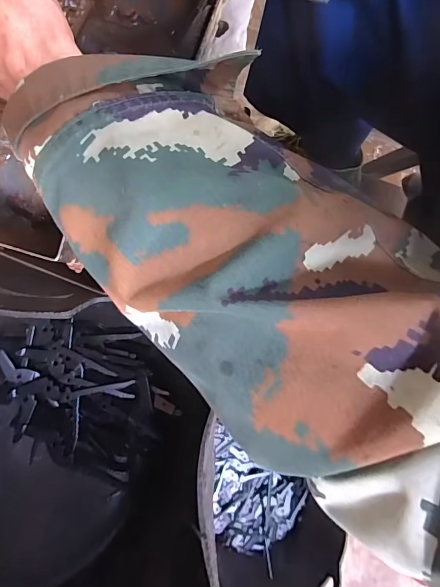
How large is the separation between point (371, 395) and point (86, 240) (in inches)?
5.19

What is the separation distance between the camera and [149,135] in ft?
0.523

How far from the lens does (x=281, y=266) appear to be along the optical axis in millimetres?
167

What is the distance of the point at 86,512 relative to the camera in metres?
0.520

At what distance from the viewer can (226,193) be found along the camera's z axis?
0.164m

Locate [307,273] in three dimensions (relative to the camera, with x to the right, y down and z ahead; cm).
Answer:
(3.8, -1.4, 17.5)

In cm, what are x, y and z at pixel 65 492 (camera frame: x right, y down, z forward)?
(-18.6, 21.2, 51.6)

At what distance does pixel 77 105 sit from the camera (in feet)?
0.485

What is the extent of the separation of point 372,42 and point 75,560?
0.603m

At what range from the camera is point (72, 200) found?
165mm

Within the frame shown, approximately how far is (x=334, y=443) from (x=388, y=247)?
0.098 metres

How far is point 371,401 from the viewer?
15.6 cm

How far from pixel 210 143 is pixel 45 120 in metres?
0.079

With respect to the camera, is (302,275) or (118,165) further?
(302,275)

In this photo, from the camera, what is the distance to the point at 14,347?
489 millimetres

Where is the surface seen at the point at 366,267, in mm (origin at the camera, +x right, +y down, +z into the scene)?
(70, -18, 191)

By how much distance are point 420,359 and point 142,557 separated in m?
0.458

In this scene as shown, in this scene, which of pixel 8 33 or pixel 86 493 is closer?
pixel 8 33

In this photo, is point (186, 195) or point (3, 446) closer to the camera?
point (186, 195)

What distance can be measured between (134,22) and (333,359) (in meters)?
0.452

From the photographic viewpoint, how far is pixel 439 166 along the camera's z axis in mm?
288
